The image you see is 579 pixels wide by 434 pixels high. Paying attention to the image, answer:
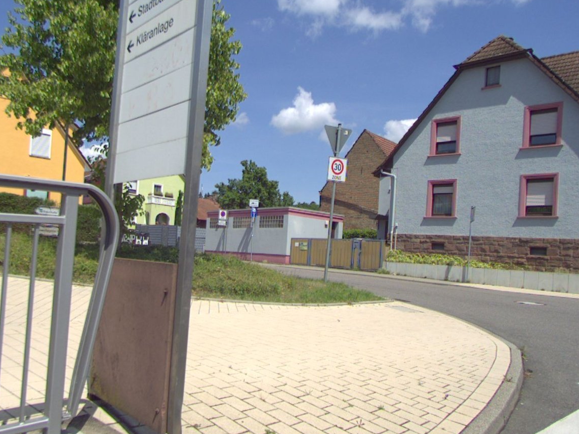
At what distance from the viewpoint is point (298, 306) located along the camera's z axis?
951 centimetres

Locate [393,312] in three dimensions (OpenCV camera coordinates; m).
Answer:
(1.99, 1.80, 10.06)

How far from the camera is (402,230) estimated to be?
1011 inches

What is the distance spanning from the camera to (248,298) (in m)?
9.64

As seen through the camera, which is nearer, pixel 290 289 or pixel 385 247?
pixel 290 289

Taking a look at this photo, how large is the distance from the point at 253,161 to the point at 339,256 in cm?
3114

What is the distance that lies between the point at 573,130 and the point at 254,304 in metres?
17.8

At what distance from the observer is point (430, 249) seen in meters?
24.6

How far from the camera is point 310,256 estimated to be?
2878 centimetres

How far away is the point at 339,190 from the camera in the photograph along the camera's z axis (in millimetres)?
40739

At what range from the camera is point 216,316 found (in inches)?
286

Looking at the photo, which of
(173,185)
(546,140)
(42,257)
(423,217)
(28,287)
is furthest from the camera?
(173,185)

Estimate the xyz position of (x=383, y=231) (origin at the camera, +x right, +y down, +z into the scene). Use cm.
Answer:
(523, 82, 2934)

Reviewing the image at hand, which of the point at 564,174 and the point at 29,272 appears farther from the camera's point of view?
the point at 564,174

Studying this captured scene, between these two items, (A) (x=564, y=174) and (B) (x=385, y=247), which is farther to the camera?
(B) (x=385, y=247)

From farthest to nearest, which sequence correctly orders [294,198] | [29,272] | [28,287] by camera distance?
[294,198] → [29,272] → [28,287]

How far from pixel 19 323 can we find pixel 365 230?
103 feet

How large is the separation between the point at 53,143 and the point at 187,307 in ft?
75.6

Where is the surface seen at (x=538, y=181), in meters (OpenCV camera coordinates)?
(10.10, -1.36, 22.39)

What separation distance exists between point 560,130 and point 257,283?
55.4ft

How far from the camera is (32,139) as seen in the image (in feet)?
86.4

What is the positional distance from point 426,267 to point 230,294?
15823 mm

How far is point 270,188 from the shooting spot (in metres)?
56.9
